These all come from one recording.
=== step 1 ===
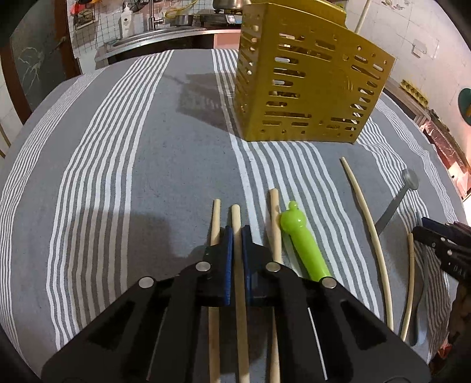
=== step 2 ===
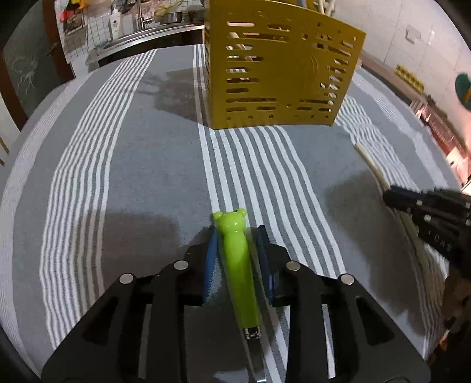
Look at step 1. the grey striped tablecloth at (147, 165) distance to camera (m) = 0.143
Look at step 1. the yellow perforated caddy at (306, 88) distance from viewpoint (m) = 0.130
